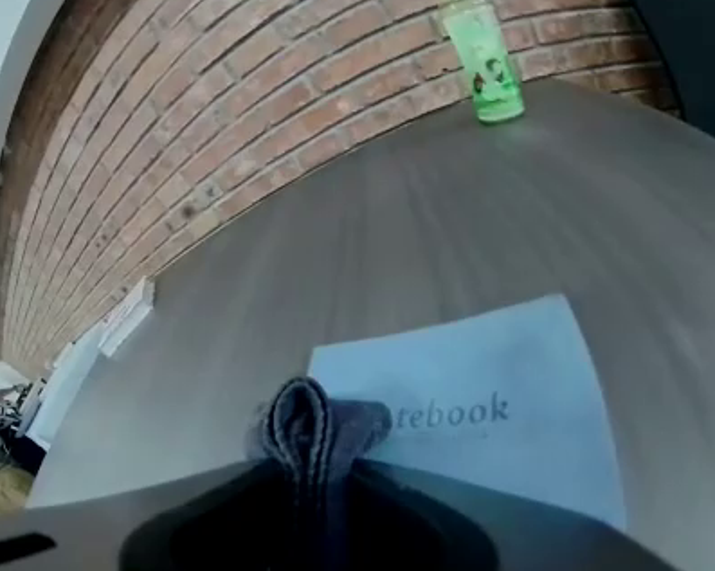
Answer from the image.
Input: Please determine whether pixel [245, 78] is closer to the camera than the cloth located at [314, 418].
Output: No
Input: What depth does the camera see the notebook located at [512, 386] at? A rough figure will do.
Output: Approx. 106 mm
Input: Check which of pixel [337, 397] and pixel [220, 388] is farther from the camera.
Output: Pixel [220, 388]
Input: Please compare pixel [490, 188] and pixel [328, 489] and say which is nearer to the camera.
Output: Pixel [328, 489]
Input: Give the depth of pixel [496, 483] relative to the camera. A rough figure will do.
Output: Approx. 82 mm
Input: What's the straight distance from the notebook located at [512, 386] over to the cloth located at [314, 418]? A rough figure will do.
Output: Approx. 86 mm
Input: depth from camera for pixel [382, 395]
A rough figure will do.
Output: Approx. 131 mm
